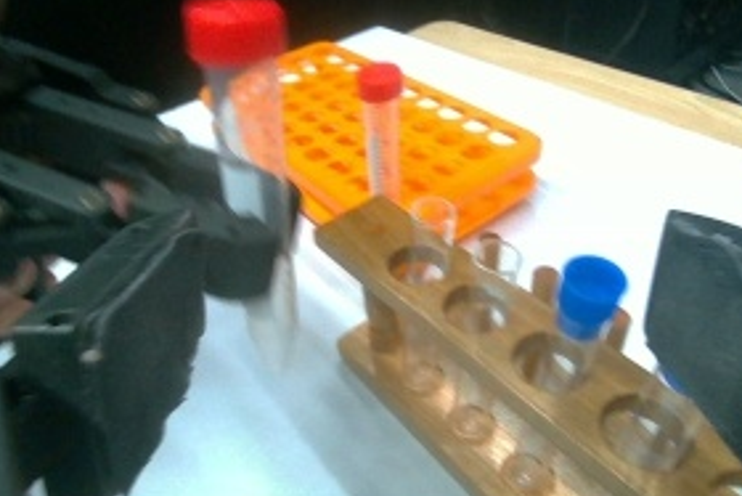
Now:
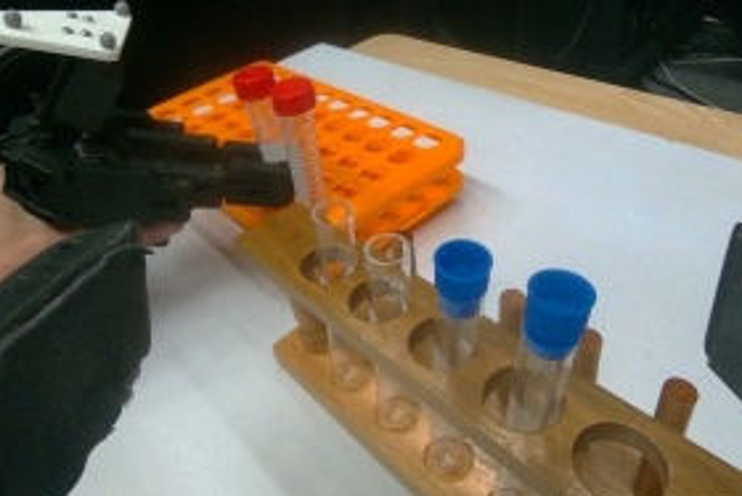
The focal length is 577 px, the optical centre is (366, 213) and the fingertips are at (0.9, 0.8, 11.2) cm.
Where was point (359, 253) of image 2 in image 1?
[455, 255]
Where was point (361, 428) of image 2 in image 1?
[430, 433]
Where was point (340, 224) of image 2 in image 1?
[437, 223]
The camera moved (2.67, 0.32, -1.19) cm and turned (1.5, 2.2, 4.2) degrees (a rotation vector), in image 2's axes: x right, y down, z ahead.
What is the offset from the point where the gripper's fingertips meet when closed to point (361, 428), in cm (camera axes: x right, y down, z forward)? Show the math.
Same point in image 1: (430, 433)
Lens distortion: small
Without the rotation = (430, 433) rotated by (-1.5, -2.2, -4.2) degrees = (425, 445)
Disparity in x = 425 - 361 = 64 px
Pixels from centre = 425 - 366 = 59 px
Depth = (focal length * move right - pixels from centre * move ahead) / disparity = (577 * 2.67 - 59 * (-1.19)) / 64 = (1540.59 - (-70.21)) / 64 = 1610.8 / 64 = 25.2 cm
Right of the camera = (x - centre x) * depth / focal length = (361 - 366) * 25.2 / 577 = -0.2 cm
Down from the camera = (y - centre y) * depth / focal length = (428 - 213) * 25.2 / 577 = 9.4 cm
From the fingertips = (right, down, depth) - fingertips = (-0.2, 9.4, 25.2) - (0.9, 0.8, 11.2) = (-1.1, 8.6, 14.0) cm
Is that point where the fingertips would close? no
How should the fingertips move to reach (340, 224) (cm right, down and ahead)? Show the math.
Same point in image 1: (437, 223)
Lens distortion: small
Without the rotation = (437, 223) rotated by (-1.5, -2.2, -4.2) degrees = (416, 234)
Disparity in x = 416 - 340 = 76 px
Pixels from centre = 416 - 366 = 50 px
Depth = (focal length * move right - pixels from centre * move ahead) / disparity = (577 * 2.67 - 50 * (-1.19)) / 76 = (1540.59 - (-59.5)) / 76 = 1600.09 / 76 = 21.1 cm
Right of the camera = (x - centre x) * depth / focal length = (340 - 366) * 21.1 / 577 = -1.0 cm
Down from the camera = (y - centre y) * depth / focal length = (224 - 213) * 21.1 / 577 = 0.4 cm
From the fingertips = (right, down, depth) - fingertips = (-1.0, 0.4, 21.1) - (0.9, 0.8, 11.2) = (-1.9, -0.4, 9.9) cm
Is that point where the fingertips would close? no
